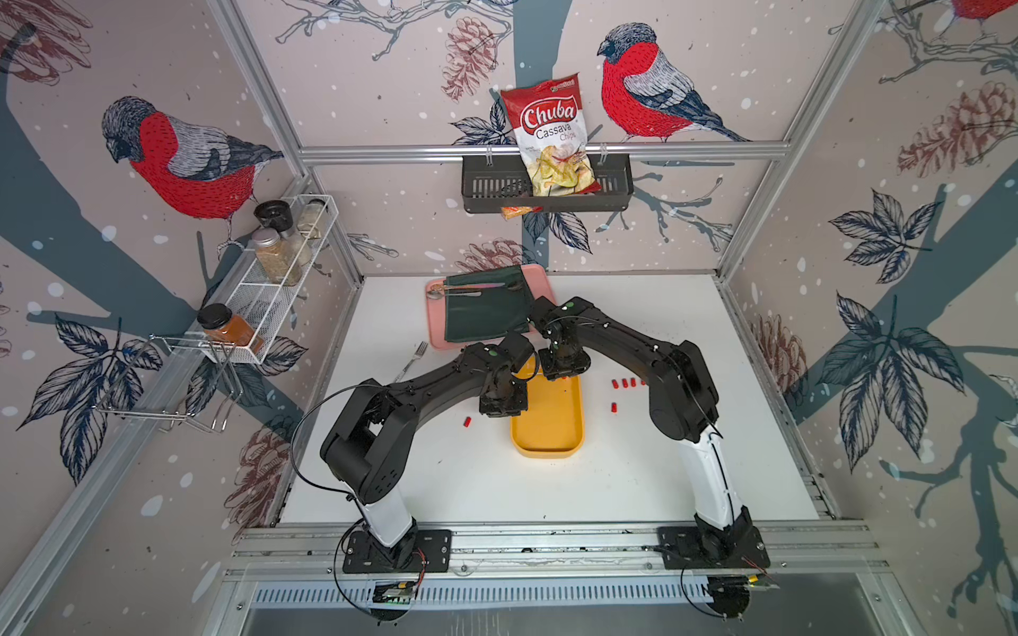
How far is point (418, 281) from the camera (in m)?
1.22
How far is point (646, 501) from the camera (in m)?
0.82
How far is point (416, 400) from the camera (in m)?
0.51
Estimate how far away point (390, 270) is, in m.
1.27
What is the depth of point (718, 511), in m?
0.63
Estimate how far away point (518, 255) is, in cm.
124.1
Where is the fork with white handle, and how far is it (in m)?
(420, 351), 1.052 m
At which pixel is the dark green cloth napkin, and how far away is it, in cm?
(464, 315), 112.2 cm
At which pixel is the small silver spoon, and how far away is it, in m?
(433, 293), 1.166 m
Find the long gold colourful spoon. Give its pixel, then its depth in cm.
(437, 285), 120.7 cm
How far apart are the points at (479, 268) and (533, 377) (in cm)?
58.6
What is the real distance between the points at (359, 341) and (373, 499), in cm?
68.2
